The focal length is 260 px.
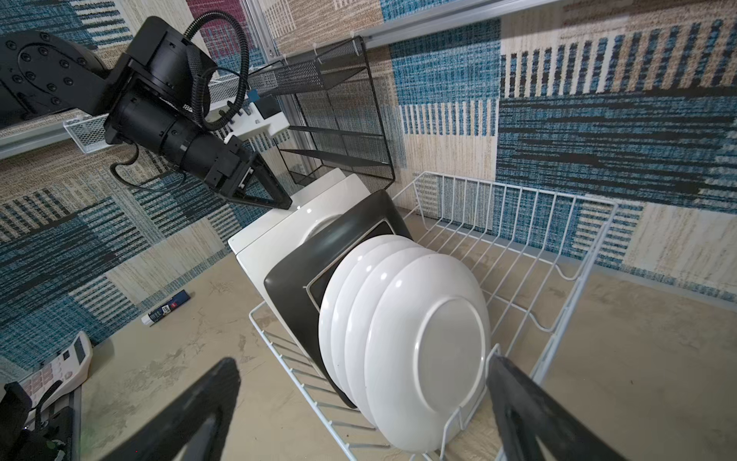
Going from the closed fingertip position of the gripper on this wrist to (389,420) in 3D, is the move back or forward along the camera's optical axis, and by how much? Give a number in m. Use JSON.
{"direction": "forward", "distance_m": 0.156}

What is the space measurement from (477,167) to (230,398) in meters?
0.541

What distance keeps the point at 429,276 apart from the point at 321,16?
0.601 m

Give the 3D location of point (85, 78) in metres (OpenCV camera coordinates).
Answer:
(-0.274, -0.137, 0.254)

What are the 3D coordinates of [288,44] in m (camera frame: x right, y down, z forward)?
(-0.206, -0.467, 0.705)

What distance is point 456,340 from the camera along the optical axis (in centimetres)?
28.5

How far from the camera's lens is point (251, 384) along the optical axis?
0.421 m

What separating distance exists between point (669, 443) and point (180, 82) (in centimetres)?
62.2

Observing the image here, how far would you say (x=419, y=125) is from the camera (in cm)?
56.7

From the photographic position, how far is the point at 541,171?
1.469ft

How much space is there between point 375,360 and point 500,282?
0.991 feet

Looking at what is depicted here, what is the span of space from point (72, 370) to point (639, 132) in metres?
1.027

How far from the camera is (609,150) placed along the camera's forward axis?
37.2 centimetres

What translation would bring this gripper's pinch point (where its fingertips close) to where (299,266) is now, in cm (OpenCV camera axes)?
(-7.3, -0.9, 20.1)

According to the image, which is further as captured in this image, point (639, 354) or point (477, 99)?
point (477, 99)

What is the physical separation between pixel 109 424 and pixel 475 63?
82.9cm

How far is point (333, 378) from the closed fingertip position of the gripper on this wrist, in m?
0.226

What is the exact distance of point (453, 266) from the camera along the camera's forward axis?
1.006 ft

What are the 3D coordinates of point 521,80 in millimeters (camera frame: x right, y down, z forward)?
(243, -214, 401)

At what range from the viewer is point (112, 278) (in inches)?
25.28

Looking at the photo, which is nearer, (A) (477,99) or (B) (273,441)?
(B) (273,441)

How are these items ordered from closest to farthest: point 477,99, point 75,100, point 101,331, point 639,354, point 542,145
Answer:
point 75,100 < point 639,354 < point 542,145 < point 477,99 < point 101,331

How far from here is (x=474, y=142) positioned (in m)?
0.503

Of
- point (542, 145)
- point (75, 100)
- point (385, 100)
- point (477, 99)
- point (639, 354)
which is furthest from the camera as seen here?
point (385, 100)

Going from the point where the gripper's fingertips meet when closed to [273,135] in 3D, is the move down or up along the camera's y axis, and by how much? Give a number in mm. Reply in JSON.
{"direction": "up", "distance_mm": 174}

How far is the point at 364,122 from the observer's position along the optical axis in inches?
26.44

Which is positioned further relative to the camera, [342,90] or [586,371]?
[342,90]
